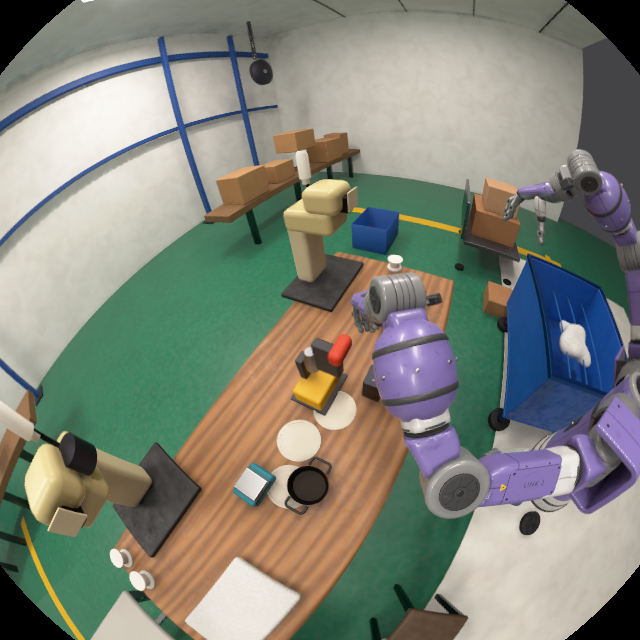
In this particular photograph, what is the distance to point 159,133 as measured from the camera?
2.730 m

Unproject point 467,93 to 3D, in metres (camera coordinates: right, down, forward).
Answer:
(3.030, -4.653, 2.737)

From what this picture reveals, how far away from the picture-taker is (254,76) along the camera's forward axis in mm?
2726

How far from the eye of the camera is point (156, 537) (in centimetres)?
50.7

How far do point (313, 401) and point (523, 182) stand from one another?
622.0 cm

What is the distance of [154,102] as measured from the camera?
7.723 feet

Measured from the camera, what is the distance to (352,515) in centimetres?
60.9

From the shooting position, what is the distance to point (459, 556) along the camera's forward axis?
789 mm

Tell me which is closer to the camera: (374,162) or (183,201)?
(183,201)

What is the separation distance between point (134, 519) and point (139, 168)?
4.831 m

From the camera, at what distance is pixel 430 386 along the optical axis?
25.6cm

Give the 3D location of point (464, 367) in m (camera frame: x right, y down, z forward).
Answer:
(1.173, 0.386, 1.707)

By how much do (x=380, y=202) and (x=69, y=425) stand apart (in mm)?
5851

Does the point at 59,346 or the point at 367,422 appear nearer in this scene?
the point at 367,422

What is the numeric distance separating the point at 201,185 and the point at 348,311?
4.390 m

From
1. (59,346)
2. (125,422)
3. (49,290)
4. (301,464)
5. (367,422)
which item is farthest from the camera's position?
(59,346)

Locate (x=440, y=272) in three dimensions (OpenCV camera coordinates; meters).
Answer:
(1.376, -0.542, 2.506)

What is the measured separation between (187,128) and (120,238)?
2523 millimetres

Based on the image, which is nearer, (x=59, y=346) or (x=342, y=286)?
(x=342, y=286)

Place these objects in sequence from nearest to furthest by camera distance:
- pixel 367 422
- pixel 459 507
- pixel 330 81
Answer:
pixel 459 507
pixel 367 422
pixel 330 81

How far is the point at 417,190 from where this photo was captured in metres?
4.375

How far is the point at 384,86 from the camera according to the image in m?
3.477

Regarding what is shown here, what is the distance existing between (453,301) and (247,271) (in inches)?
95.12
